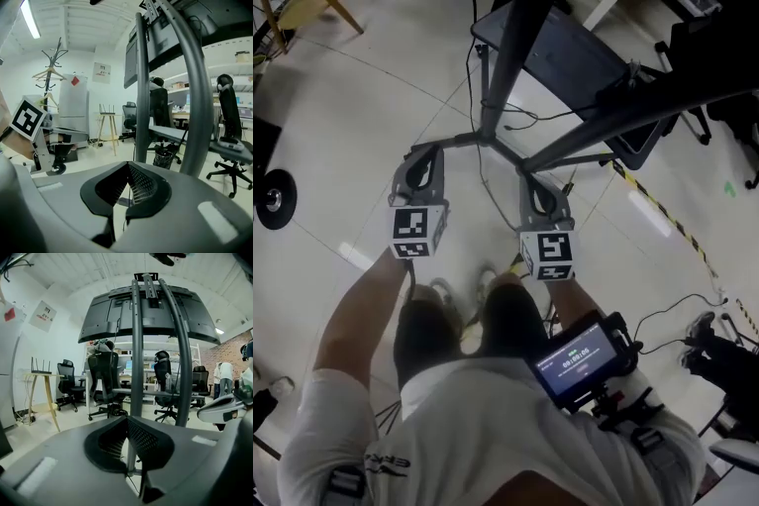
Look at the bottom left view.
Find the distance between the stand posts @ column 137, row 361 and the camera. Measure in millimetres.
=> 286
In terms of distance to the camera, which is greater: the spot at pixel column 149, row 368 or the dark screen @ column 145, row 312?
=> spot at pixel column 149, row 368
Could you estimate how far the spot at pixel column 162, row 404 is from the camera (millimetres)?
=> 1037
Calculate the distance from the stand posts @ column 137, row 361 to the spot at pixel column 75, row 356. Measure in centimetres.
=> 237.4
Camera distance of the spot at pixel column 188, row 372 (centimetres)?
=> 24.8
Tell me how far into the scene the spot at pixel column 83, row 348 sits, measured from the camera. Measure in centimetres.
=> 232.7
